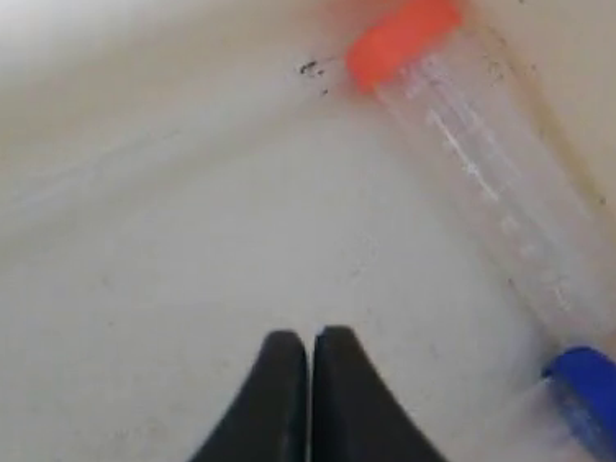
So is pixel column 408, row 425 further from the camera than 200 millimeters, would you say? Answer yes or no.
No
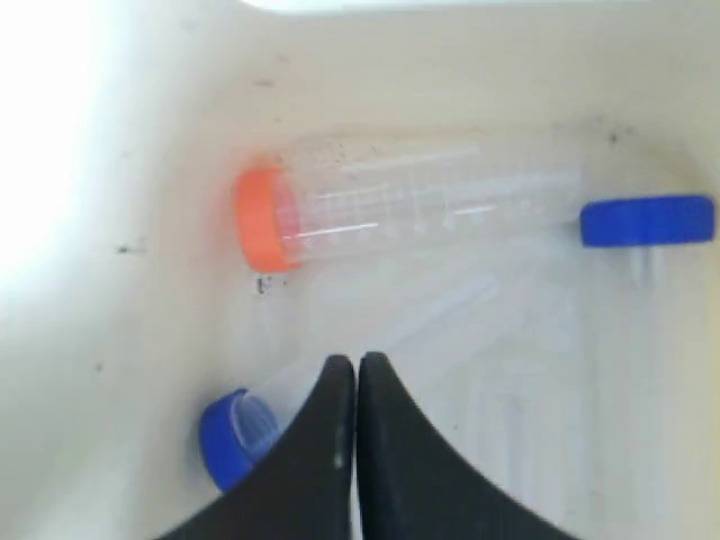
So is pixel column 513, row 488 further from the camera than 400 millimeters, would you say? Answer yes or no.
No
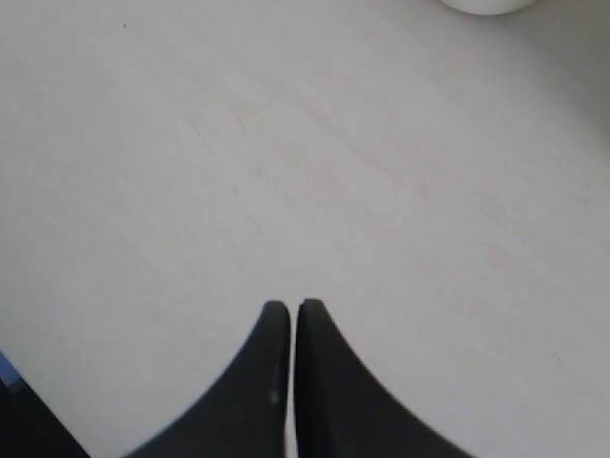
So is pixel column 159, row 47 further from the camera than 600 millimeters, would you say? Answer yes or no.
No
